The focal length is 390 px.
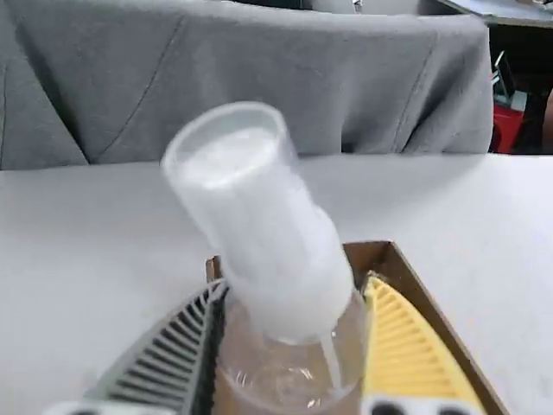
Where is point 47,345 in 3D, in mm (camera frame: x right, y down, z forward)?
(-167, 98, 284)

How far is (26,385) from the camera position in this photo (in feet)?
0.85

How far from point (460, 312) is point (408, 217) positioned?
0.12m

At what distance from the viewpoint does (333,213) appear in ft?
1.37

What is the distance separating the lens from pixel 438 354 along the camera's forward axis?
8.8 centimetres

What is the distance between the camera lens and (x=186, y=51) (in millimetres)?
385

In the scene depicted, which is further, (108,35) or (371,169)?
(371,169)

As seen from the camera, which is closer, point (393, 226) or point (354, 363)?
point (354, 363)

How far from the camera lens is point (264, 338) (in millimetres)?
107

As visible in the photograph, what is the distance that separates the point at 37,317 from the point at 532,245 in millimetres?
453

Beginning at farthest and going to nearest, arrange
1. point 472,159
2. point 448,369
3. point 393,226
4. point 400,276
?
point 472,159 > point 393,226 > point 400,276 > point 448,369

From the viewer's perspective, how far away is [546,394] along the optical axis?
0.28 meters

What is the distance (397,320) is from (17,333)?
11.83 inches

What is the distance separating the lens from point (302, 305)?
97 mm

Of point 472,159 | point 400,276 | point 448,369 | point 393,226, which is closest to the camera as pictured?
point 448,369

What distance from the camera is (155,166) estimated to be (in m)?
0.47

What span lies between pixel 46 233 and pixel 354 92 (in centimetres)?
36.2

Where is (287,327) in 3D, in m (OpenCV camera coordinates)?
(0.003, 0.030, 0.101)

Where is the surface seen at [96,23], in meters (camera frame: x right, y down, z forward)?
(-0.163, -0.168, 0.354)

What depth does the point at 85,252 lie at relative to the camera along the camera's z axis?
0.36 meters

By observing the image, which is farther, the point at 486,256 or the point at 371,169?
the point at 371,169

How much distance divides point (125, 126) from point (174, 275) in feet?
0.65

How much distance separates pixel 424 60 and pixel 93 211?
39.6 centimetres
